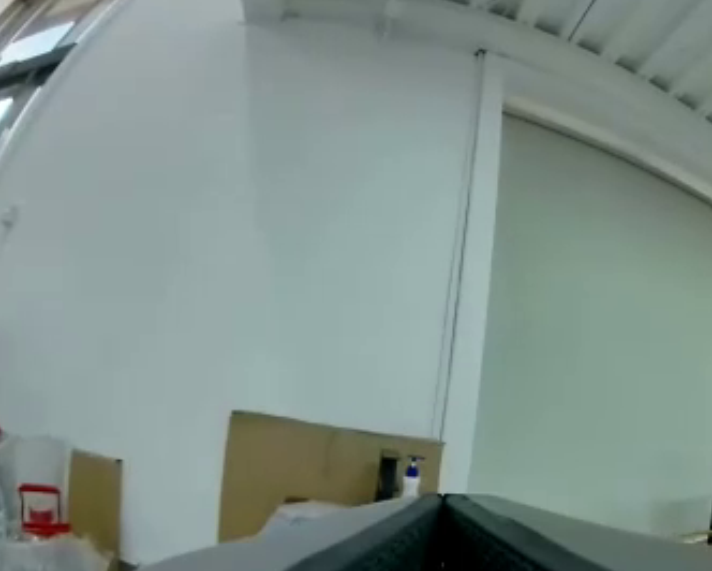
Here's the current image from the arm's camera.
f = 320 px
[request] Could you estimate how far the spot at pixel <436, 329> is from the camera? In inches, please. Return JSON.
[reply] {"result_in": 37.5}
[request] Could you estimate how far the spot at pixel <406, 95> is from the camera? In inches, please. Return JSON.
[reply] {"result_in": 49.0}
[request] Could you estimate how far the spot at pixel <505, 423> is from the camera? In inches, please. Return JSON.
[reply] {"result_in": 39.3}
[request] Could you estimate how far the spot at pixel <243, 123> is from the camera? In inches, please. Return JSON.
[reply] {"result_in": 47.2}
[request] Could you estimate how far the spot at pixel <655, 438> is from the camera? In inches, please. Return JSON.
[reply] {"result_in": 36.9}
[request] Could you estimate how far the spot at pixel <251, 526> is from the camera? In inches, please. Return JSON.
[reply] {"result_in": 30.0}
